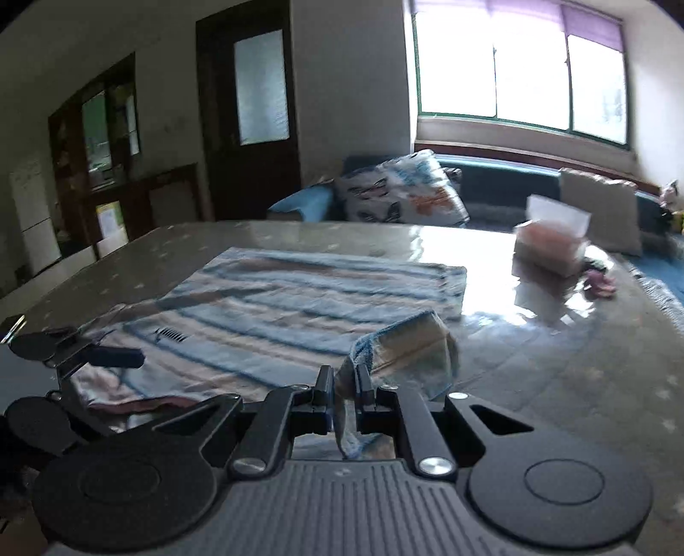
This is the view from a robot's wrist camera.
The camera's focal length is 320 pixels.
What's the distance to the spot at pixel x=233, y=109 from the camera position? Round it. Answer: The depth is 7 ft.
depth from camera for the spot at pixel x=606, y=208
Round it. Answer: Close to 4 ft.
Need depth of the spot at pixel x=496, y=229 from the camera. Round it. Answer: Around 5 ft.
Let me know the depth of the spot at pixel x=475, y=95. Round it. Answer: 7 ft from the camera.
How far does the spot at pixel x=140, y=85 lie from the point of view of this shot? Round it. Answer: Close to 7 ft.
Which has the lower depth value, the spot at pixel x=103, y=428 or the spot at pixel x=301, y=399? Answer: It looks like the spot at pixel x=301, y=399 is nearer.
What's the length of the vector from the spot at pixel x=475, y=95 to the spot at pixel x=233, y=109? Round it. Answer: Straight line: 7 ft.
